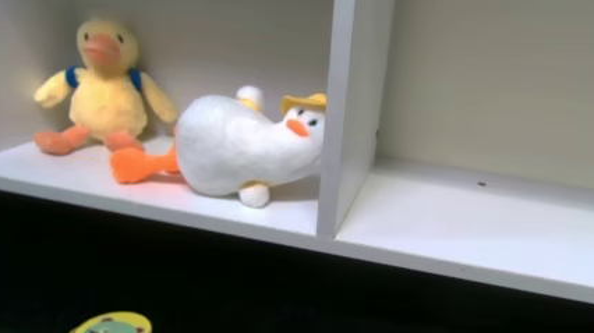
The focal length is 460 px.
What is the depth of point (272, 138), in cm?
33.5
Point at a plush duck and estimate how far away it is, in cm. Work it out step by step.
Location: (240, 152)
Edge pixels: (212, 194), (222, 97)
Size in pixels = √((222 - 212)² + (194 - 97)²) = 98 px
Real size ≈ 7.4 cm
Distance = focal length · real size / size in pixels = 460 · 7.4 / 98 = 34.7 cm
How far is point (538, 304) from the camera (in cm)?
42.2
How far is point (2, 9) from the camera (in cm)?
38.6
